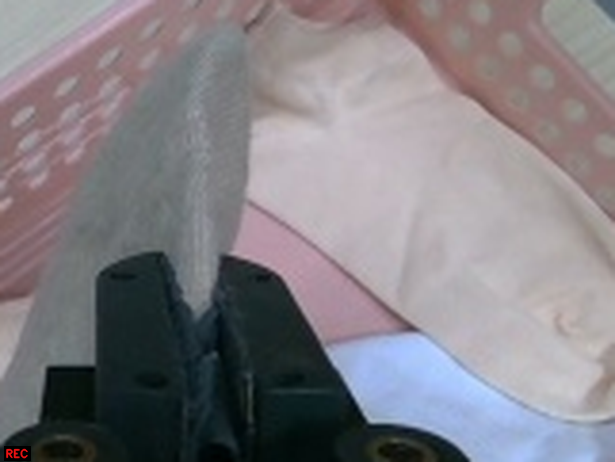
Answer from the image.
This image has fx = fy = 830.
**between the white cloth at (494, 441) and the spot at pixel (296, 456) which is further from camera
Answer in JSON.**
{"result": "white cloth at (494, 441)"}

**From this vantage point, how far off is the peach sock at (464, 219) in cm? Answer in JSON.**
{"result_cm": 31.2}

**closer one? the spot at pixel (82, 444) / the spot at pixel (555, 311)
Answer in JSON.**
{"result": "spot at pixel (82, 444)"}

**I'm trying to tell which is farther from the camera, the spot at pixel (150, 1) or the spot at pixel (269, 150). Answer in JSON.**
{"result": "spot at pixel (269, 150)"}

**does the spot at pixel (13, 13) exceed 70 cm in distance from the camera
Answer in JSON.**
{"result": false}

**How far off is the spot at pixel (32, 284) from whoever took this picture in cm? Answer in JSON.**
{"result_cm": 27.4}

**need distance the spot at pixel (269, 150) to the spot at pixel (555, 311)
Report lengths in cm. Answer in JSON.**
{"result_cm": 11.2}

